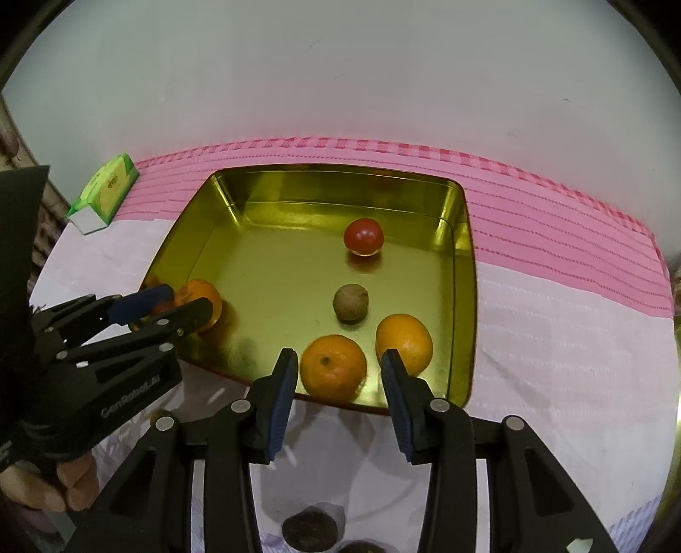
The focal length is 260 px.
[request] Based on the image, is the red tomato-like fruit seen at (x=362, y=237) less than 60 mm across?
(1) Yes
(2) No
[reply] (1) Yes
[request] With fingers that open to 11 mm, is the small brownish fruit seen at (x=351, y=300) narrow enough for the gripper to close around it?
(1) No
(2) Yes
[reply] (1) No
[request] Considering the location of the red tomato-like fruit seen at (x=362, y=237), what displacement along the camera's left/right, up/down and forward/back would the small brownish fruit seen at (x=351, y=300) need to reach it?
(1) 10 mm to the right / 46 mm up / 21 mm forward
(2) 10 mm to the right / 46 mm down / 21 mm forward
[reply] (1) 10 mm to the right / 46 mm up / 21 mm forward
